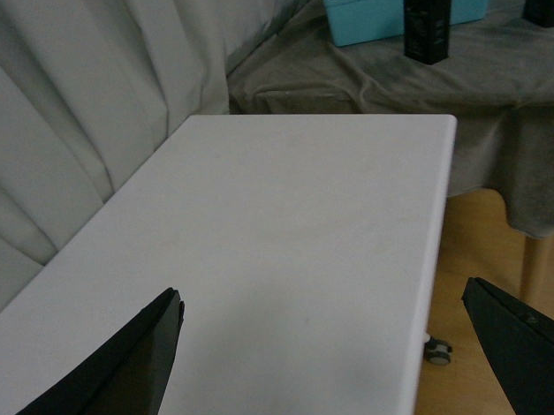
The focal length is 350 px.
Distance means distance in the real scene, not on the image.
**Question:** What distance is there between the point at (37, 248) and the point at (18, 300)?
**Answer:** about 78 millimeters

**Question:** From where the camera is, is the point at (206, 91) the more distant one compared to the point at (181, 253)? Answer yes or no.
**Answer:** yes

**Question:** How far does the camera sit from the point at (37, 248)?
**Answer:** about 467 millimeters

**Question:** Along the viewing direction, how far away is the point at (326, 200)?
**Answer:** about 419 millimeters

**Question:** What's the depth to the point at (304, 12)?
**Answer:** about 890 millimeters

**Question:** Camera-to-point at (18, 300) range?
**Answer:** about 414 millimeters

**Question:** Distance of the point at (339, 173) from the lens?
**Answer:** about 450 millimeters

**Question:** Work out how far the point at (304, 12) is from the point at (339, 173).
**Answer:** about 629 millimeters

